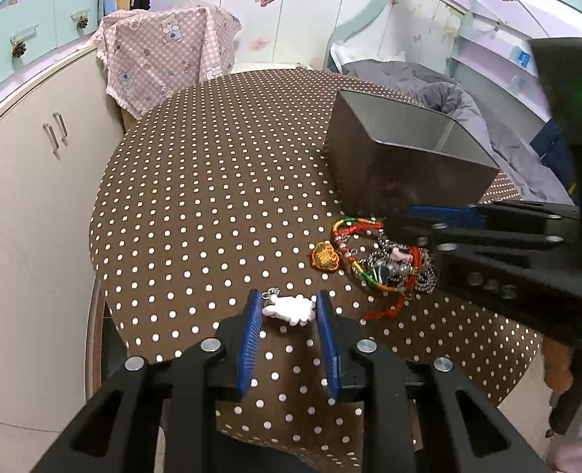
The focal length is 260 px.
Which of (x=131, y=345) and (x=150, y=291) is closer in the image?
(x=131, y=345)

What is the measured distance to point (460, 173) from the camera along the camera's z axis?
16.3 centimetres

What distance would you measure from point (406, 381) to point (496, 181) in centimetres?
37.8

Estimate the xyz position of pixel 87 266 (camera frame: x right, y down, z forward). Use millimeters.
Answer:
(-722, 107, 694)

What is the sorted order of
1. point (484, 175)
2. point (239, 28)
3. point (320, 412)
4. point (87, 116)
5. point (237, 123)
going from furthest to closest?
point (239, 28) > point (87, 116) > point (237, 123) > point (484, 175) > point (320, 412)

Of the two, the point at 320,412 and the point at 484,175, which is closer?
the point at 320,412

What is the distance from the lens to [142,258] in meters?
0.144

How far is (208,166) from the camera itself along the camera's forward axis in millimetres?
206

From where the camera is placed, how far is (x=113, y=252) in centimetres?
14.2

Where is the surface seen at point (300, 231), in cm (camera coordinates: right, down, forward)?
(0.7, -0.3, 17.5)

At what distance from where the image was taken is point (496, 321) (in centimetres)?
14.6

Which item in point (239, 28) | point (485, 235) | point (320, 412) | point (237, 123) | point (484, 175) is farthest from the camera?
point (239, 28)

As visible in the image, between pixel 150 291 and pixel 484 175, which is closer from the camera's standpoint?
pixel 150 291

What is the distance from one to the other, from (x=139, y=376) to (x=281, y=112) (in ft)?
0.988

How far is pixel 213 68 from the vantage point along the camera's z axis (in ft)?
2.611

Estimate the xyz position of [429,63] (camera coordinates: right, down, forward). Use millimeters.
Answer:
(1152, -1430, 1530)

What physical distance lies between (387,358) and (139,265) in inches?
5.72

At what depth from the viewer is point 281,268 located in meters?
0.156

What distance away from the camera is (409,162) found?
0.500ft

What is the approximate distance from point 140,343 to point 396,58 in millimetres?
2185

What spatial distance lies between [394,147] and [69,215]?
880 millimetres

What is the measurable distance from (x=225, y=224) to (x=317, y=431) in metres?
0.139

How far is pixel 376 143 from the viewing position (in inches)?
5.58
